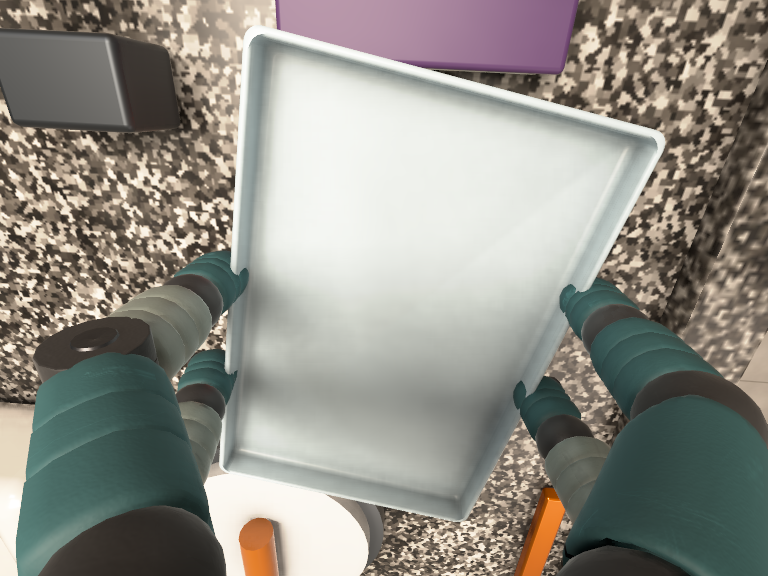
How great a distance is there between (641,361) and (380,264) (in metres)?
0.07

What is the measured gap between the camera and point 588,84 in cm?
19.8

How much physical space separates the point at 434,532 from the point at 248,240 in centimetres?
35.5

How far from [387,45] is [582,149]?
115 mm

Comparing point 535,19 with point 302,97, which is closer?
point 302,97

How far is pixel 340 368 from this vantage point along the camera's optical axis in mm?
137

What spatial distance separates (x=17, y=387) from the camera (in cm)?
31.4

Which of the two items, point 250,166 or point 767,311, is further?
point 767,311

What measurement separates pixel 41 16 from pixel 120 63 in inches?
3.23

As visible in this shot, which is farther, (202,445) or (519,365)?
(519,365)

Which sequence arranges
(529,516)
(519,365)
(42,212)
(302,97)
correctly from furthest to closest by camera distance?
(529,516), (42,212), (519,365), (302,97)

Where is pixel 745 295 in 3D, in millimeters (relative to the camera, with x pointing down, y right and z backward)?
(4, 207, -220)

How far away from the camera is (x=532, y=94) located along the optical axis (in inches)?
7.92

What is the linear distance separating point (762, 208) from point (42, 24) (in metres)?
0.39

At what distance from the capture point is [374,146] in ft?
0.34

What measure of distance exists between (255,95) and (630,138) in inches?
3.73

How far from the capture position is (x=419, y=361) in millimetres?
133

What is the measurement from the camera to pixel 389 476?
0.16m

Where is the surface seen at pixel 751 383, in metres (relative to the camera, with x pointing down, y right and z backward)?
(0.316, 1.216, -1.275)

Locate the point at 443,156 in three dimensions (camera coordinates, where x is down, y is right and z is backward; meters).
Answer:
(-0.035, 0.016, -0.103)

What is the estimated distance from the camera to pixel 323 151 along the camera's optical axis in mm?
105

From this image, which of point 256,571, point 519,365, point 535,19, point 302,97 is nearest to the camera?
point 302,97

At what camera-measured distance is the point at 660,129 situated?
0.20 metres
